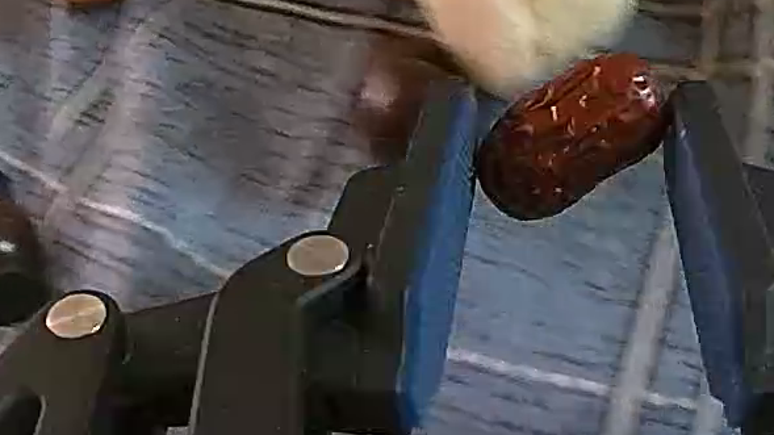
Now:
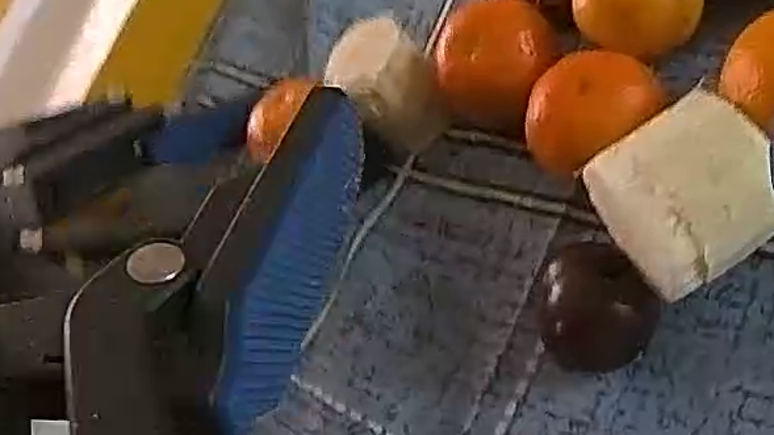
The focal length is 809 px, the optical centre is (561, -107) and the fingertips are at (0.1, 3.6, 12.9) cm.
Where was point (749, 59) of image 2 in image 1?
out of view
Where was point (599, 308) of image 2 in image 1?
[416, 113]
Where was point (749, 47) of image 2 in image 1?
out of view
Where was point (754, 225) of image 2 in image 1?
[595, 12]
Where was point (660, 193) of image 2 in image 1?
out of view
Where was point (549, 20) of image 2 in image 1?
out of view
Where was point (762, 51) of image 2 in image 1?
out of view
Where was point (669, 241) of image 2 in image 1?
[511, 12]
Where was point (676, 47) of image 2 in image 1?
out of view
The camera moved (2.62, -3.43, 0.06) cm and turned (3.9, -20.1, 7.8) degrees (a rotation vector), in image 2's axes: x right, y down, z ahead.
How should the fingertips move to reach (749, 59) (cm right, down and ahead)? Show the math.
In image 1: out of view, so can't triangulate
Estimated depth ≈ 16.5 cm
Right of the camera ≈ 4.0 cm
Down from the camera ≈ 3.5 cm
From the fingertips = (right, down, depth) − fingertips = (4.0, 3.5, 16.5) − (0.1, 3.6, 12.9) = (3.9, -0.1, 3.6) cm
Between the fingers? no
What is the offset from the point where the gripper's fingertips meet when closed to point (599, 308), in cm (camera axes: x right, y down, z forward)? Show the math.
In image 1: (416, 113)
Lens distortion: too large to triangulate
Estimated depth ≈ 14.9 cm
Right of the camera ≈ 0.8 cm
Down from the camera ≈ 8.4 cm
From the fingertips = (right, down, depth) − fingertips = (0.8, 8.4, 14.9) − (0.1, 3.6, 12.9) = (0.7, 4.8, 2.0) cm
Between the fingers? no
